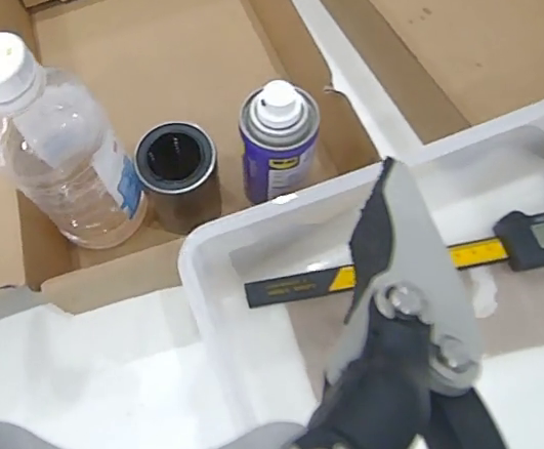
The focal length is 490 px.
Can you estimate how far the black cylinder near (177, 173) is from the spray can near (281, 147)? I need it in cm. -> It's about 7.7 cm.
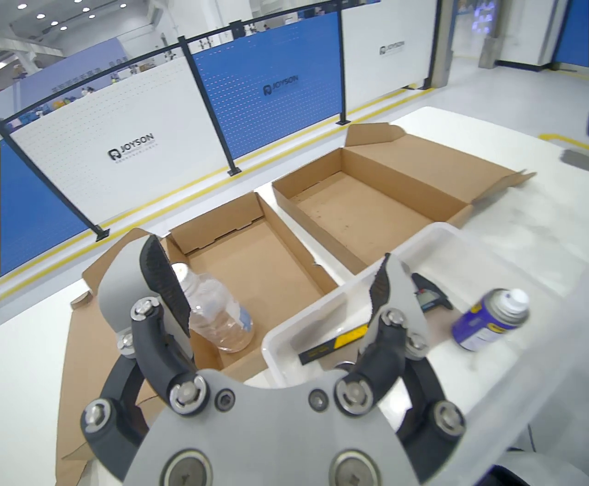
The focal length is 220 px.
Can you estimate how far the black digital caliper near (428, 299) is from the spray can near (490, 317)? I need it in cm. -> It's about 9.8 cm.
